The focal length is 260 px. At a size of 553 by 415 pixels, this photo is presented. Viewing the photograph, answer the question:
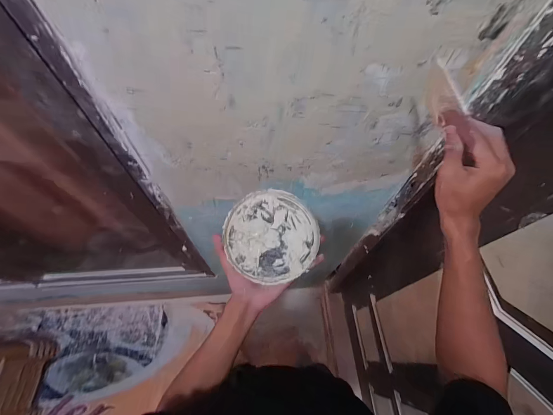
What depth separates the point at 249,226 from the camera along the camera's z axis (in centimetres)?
42.1

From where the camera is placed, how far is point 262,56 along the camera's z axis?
33.5 cm

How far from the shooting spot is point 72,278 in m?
1.10

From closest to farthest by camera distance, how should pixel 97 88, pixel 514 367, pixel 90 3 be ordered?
1. pixel 90 3
2. pixel 97 88
3. pixel 514 367

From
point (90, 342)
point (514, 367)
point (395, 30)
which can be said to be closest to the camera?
point (395, 30)

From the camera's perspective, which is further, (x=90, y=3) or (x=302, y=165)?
(x=302, y=165)

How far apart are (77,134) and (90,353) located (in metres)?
1.35

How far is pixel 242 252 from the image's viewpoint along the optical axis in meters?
0.41

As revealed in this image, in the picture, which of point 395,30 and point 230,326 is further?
point 230,326

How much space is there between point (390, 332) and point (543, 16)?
92.0 cm

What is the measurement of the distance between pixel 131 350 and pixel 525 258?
1579 millimetres

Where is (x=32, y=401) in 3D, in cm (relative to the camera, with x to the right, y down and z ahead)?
(-106.1, 84.2, 112.2)

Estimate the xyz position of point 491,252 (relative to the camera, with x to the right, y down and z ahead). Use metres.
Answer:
(0.409, 0.086, 0.490)

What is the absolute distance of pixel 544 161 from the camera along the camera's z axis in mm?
388

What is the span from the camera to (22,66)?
0.33 meters

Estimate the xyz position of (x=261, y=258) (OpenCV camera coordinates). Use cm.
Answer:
(-2.4, 8.1, 40.6)

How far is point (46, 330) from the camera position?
130.1cm

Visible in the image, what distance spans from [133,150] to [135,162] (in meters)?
0.04

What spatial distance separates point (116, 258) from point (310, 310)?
1.21 m

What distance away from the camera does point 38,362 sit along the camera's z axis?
115.5cm

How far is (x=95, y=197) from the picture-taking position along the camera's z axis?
1.39m

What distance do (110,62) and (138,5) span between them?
89 mm

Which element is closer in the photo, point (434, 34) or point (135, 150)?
point (434, 34)
